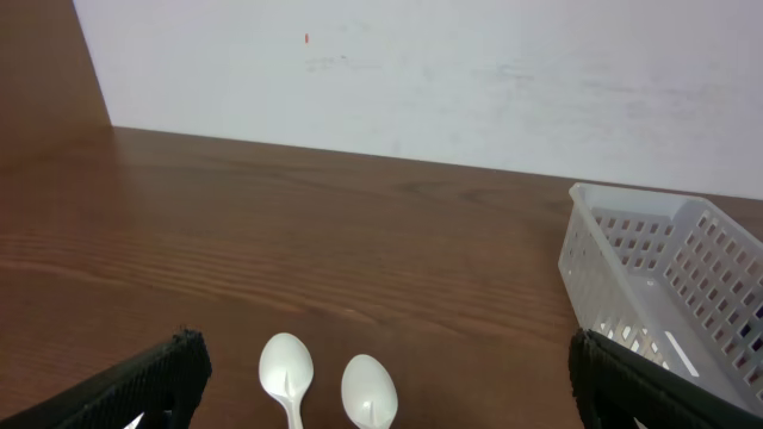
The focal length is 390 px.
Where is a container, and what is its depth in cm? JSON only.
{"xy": [661, 261], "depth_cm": 39.5}
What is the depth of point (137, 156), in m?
0.580
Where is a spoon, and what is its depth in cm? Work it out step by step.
Position in the image: (284, 359)
Opposite edges: (259, 374), (309, 385)
Size in the image = √((309 - 259)² + (385 - 374)²) = 51 px
Real size ≈ 3.7 cm
Depth = focal length · real size / size in the image = 390 · 3.7 / 51 = 28.3 cm
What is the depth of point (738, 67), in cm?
49.5
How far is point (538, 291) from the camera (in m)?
0.378
